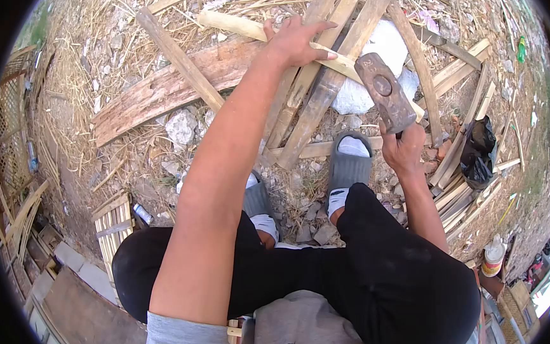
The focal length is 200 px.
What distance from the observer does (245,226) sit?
1.407 feet

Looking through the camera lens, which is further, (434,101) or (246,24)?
(434,101)

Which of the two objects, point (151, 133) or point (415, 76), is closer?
point (415, 76)

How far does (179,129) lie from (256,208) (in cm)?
28.9

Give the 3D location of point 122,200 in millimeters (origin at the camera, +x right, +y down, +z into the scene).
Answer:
(-615, 117, 602)

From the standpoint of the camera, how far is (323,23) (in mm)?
264

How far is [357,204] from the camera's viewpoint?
341mm

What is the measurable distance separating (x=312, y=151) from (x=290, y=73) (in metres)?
0.199

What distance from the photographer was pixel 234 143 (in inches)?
7.53

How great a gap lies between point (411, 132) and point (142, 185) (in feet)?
2.462

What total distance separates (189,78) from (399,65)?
1.495 ft

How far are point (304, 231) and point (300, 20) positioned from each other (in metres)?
0.577

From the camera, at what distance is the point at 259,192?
0.514 m

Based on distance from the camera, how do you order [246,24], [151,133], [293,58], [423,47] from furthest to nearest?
[151,133] > [423,47] > [246,24] > [293,58]

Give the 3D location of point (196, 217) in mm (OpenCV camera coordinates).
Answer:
(-68, 39, 157)

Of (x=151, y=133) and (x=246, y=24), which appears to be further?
(x=151, y=133)

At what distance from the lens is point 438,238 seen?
25.0 centimetres

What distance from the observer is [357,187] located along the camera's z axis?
14.24 inches

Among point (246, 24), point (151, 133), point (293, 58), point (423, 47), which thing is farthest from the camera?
point (151, 133)

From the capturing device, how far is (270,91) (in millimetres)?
227

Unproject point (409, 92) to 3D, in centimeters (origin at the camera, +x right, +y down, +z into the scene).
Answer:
(32.6, -19.5, 36.3)

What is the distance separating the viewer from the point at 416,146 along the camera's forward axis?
0.220 m

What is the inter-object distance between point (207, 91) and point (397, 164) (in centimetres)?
39.1
